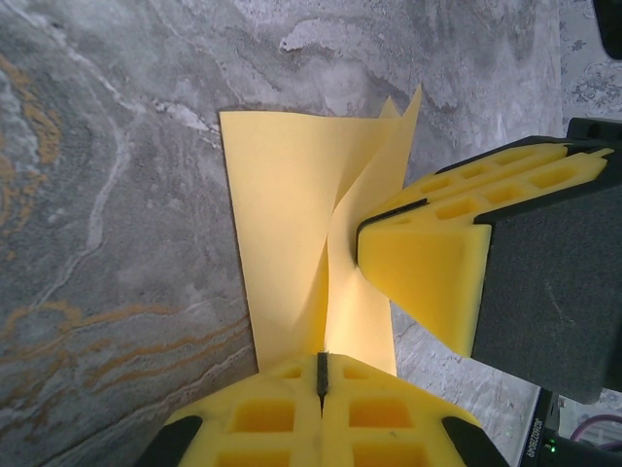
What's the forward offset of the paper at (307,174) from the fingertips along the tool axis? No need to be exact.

Approximately 3 cm

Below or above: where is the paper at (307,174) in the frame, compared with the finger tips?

Above

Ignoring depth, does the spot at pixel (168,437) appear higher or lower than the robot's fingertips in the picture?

Lower

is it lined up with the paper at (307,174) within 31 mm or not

No

